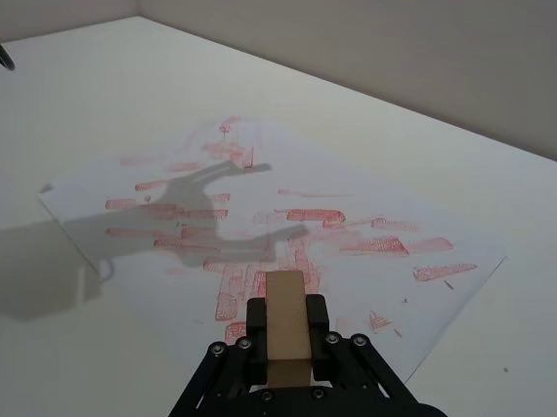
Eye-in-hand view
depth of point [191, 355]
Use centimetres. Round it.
19 centimetres
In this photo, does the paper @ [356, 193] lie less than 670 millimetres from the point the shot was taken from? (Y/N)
Y
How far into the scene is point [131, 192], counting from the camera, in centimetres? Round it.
30 centimetres
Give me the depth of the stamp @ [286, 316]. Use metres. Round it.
0.15 metres
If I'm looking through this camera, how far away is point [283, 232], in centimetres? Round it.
26 centimetres
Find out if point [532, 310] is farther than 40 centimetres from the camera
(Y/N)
N
